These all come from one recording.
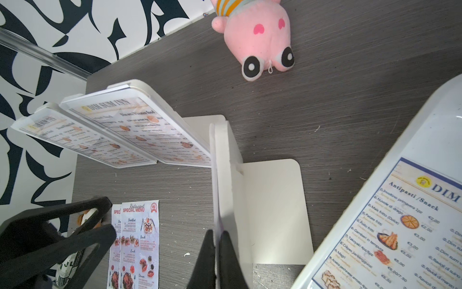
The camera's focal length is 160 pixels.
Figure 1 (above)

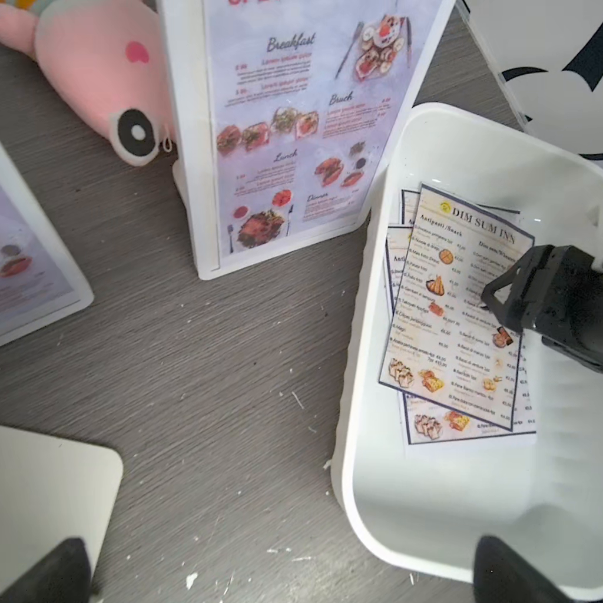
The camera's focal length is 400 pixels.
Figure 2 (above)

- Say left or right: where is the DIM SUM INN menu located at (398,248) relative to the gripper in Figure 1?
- right
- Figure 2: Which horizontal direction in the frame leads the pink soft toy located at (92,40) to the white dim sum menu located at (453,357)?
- right
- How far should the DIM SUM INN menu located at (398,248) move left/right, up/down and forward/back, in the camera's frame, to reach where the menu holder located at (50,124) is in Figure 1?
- left: 51.1 centimeters; up: 15.1 centimeters; forward: 7.7 centimeters
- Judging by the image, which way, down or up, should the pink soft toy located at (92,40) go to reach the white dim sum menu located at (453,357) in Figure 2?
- down
